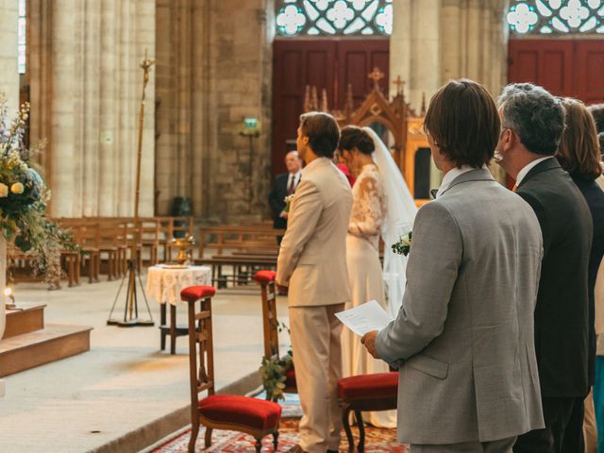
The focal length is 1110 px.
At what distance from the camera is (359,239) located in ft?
22.5

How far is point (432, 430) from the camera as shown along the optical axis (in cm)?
289

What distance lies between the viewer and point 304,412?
227 inches

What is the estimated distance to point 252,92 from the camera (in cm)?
2539

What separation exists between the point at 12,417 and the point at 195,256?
14.4 m

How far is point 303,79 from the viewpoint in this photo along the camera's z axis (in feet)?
87.0

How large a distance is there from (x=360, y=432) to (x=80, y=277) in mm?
10957

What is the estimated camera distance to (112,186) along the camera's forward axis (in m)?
19.5

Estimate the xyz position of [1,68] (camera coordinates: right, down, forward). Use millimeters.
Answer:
(-3546, -1865, 13062)

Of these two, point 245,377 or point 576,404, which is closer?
point 576,404

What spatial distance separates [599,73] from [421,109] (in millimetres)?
8342

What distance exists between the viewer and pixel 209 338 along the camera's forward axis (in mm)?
6023

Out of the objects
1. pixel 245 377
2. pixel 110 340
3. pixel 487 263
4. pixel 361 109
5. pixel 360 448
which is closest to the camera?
pixel 487 263

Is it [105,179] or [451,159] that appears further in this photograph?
[105,179]

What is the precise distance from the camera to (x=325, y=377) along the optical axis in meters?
5.73

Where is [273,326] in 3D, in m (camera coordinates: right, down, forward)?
(-0.17, 0.60, 6.67)

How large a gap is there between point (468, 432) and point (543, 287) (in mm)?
794

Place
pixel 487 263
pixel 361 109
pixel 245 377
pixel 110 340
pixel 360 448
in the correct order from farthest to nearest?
pixel 361 109 → pixel 110 340 → pixel 245 377 → pixel 360 448 → pixel 487 263

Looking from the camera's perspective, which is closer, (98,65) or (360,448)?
(360,448)

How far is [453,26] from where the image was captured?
944 inches

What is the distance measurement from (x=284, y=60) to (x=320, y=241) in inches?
831

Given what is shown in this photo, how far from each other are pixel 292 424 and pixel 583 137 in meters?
3.67

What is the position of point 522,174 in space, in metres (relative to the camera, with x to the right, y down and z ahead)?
(0.70, -0.17, 3.54)
